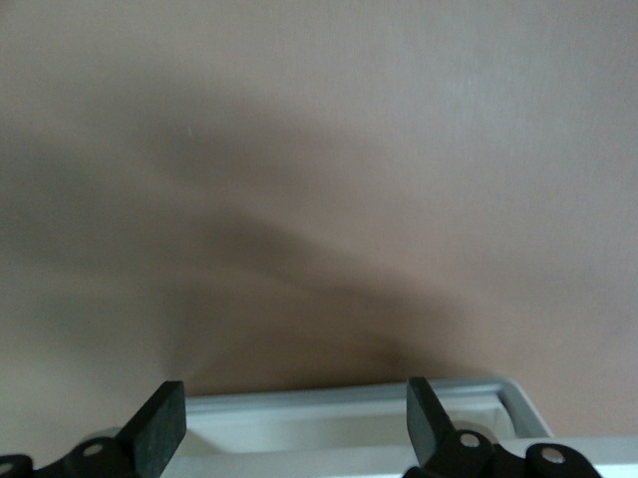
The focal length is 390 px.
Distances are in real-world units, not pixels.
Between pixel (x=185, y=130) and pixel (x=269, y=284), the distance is 11.7 cm.
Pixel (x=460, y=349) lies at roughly 29.2 cm from the camera.
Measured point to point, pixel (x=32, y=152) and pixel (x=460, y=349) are 32.7 cm apart.
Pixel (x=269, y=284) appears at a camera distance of 27.8 cm.
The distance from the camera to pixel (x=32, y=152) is 24.8 cm.
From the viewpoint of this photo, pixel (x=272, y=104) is 23.3 cm away.
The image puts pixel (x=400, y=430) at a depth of 29.2 cm.
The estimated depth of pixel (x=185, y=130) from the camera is 24.0 cm.
